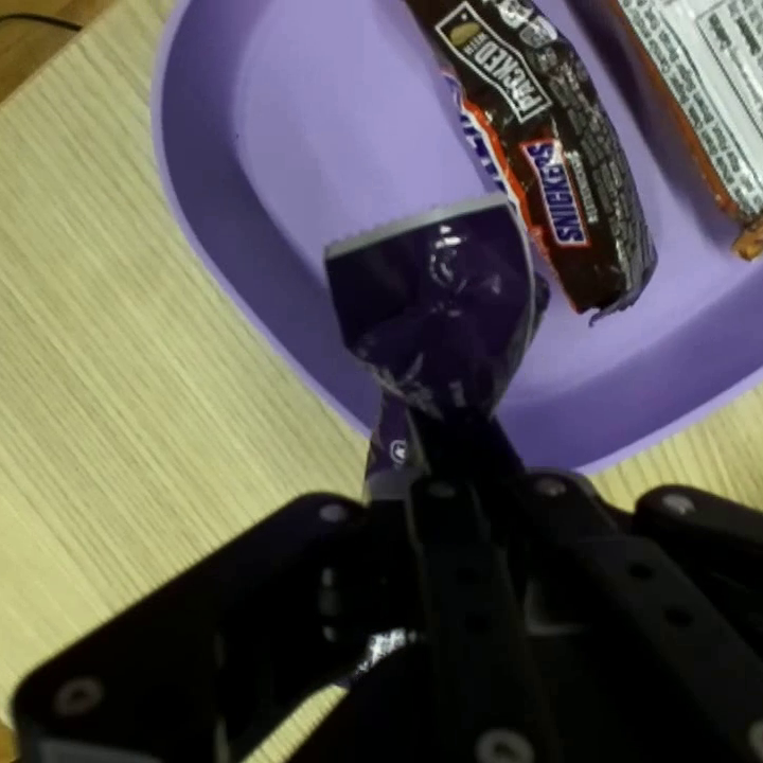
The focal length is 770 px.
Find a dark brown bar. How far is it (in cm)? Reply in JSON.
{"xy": [564, 149], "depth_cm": 20.5}
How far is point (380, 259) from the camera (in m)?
0.14
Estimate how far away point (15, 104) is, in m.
0.26
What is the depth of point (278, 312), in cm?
24.2
